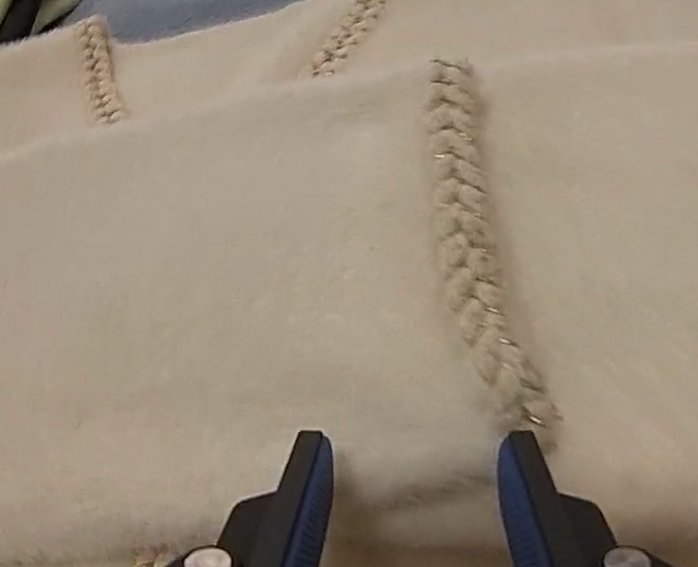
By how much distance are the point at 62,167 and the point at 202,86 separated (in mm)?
69

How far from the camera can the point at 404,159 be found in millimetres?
184

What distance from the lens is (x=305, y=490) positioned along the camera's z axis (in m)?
0.099

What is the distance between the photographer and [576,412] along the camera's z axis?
131 mm

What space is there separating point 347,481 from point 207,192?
0.349 ft

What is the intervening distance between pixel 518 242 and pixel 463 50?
0.299ft

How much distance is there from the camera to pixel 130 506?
5.61 inches

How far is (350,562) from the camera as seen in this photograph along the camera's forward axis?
0.127m

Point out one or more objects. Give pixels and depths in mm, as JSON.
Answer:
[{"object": "sweater", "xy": [214, 283], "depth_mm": 173}]

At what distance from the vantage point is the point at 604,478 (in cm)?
12.0

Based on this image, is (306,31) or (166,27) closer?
(306,31)

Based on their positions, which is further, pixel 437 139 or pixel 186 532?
pixel 437 139

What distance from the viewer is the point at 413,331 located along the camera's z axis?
5.88 inches

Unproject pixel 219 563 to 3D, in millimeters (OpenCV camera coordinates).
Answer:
(-19, 39, 78)

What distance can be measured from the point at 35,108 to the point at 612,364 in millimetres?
279

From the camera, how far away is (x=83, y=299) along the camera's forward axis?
18.1 centimetres

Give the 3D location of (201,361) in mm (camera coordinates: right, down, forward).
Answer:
(-40, 21, 160)

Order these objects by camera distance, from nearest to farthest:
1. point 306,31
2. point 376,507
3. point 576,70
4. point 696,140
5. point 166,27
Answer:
point 376,507, point 696,140, point 576,70, point 306,31, point 166,27
